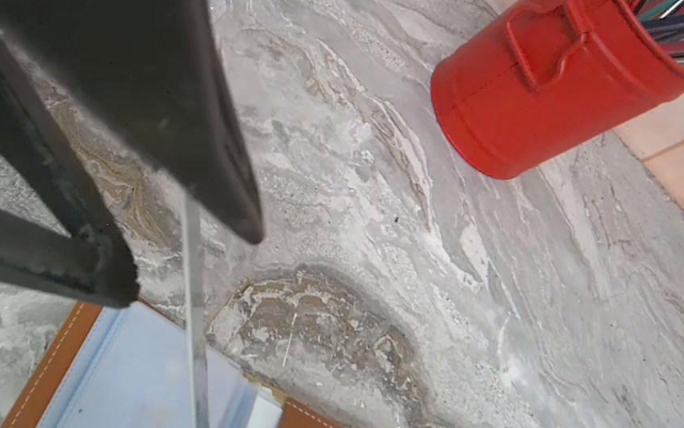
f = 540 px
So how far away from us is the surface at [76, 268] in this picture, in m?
0.090 m

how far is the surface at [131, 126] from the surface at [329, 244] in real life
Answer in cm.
23.9 cm

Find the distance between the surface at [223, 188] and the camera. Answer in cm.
8.2 cm

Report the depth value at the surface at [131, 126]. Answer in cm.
6.1 cm

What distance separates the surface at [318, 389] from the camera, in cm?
26.4 cm

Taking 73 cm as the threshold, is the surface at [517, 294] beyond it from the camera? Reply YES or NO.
NO

